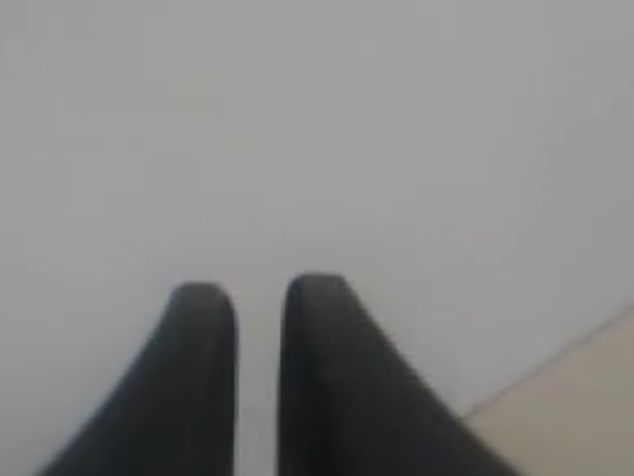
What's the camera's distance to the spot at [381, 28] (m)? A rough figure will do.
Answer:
0.63 m
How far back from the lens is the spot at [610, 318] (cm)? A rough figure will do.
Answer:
80 cm
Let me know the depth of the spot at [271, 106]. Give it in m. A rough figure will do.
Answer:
0.61 m
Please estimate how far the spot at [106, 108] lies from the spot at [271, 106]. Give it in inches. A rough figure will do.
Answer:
4 in
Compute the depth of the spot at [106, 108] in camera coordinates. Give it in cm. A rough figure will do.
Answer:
56 cm
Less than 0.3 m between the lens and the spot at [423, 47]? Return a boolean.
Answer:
false
